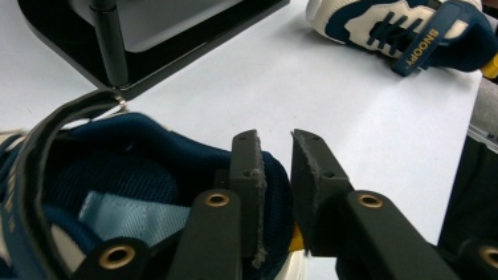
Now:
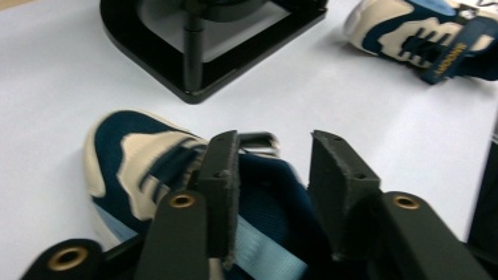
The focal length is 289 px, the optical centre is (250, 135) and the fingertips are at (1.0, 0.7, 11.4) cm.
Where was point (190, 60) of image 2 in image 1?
[106, 47]
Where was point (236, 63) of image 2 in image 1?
[177, 52]
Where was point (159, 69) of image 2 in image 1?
[80, 60]
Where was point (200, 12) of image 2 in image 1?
out of view
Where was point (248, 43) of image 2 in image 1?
[193, 29]
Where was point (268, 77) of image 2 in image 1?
[216, 69]
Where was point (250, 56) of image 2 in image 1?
[195, 44]
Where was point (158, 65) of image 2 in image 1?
[80, 55]
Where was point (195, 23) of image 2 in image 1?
[103, 1]
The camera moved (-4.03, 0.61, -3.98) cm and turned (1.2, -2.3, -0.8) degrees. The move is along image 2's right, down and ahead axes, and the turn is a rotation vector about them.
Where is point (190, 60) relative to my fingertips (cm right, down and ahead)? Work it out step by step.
Same point in image 1: (106, 47)
Lens distortion: small
Corrected for the turn = (106, 47) rotated by (-1.2, 2.3, 0.8) degrees = (122, 53)
Parallax in x = 122 - 190 = -68 px
Pixels from centre = 122 - 250 = -128 px
Depth = (focal length · move right - pixels from centre · move ahead) / parallax = (289 · (-4.03) - (-128) · (-3.98)) / (-68) = (-1164.67 - 509.44) / (-68) = -1674.11 / (-68) = 24.6 cm
Right of the camera = (x - centre x) · depth / focal length = (190 - 250) · 24.6 / 289 = -5.1 cm
Down from the camera = (y - centre y) · depth / focal length = (60 - 135) · 24.6 / 289 = -6.4 cm
From the fingertips = (right, down, depth) - fingertips = (-5.1, -6.4, 24.6) - (1.0, 0.7, 11.4) = (-6.1, -7.1, 13.2) cm
If I closed now, would that point be between the fingertips? no
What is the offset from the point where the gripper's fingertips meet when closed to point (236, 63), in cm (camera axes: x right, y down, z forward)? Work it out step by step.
Same point in image 1: (177, 52)
Lens distortion: small
Corrected for the turn = (177, 52) rotated by (-1.2, 2.3, 0.8) degrees = (191, 58)
Parallax in x = 191 - 236 = -45 px
Pixels from centre = 191 - 250 = -59 px
Depth = (focal length · move right - pixels from centre · move ahead) / parallax = (289 · (-4.03) - (-59) · (-3.98)) / (-45) = (-1164.67 - 234.82) / (-45) = -1399.49 / (-45) = 31.1 cm
Right of the camera = (x - centre x) · depth / focal length = (236 - 250) · 31.1 / 289 = -1.5 cm
Down from the camera = (y - centre y) · depth / focal length = (63 - 135) · 31.1 / 289 = -7.7 cm
From the fingertips = (right, down, depth) - fingertips = (-1.5, -7.7, 31.1) - (1.0, 0.7, 11.4) = (-2.5, -8.4, 19.7) cm
If I closed now, would that point be between the fingertips? no
